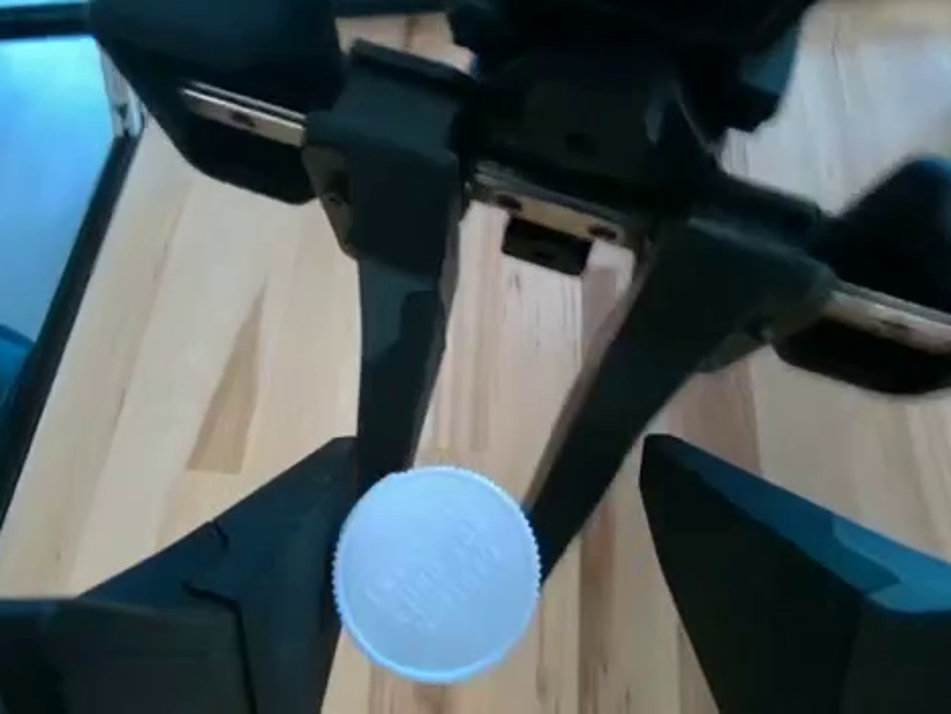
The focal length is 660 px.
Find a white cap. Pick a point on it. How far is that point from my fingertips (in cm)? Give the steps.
Where the fingertips would meet: at (514, 462), depth ≈ 10.9 cm
White cap: at (433, 560), depth ≈ 8.8 cm
Forward = object depth - fingertip depth = 8.8 - 10.9 = -2.1 cm
Right of the fingertips ≈ -1.3 cm
Down from the fingertips ≈ 1.0 cm
Total distance = √(forward² + right² + down²) = √((-2.1)² + (-1.3)² + 1.0²) = 2.7 cm
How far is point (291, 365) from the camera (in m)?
0.383
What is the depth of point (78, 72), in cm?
185.2
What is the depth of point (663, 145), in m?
0.120
